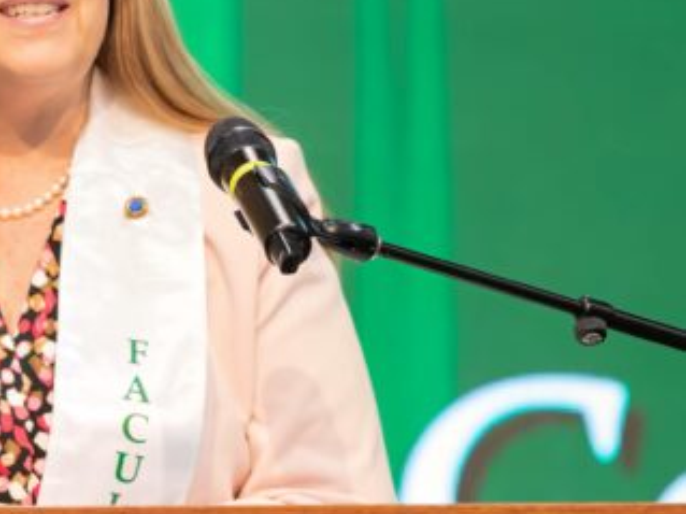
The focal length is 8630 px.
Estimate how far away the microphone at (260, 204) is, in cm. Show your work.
Edges: (215, 123), (308, 259)
True span across the view ≈ 10.6 cm
Span in pixels = sqrt((308 - 215)^2 + (259 - 123)^2) = 165 px
Depth = focal length * true span / span in pixels = 8630 * 10.6 / 165 = 554.4 cm
